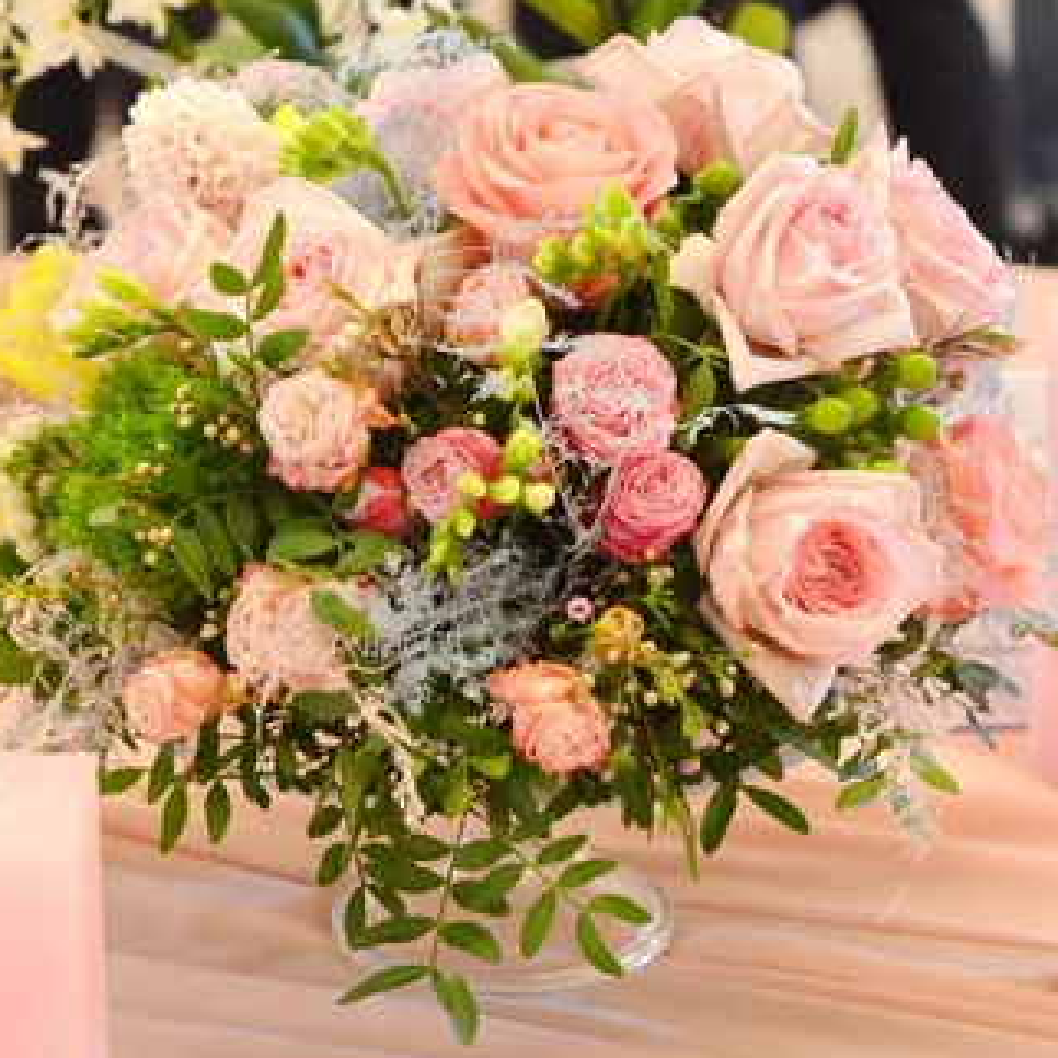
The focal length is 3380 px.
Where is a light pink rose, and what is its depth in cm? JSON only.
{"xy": [813, 566], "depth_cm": 105.1}
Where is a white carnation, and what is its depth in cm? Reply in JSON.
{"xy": [198, 146], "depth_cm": 115.2}
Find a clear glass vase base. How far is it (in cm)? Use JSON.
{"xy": [553, 951], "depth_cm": 119.7}
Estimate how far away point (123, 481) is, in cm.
109.0
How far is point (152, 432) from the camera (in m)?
1.091
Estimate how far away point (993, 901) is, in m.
1.240
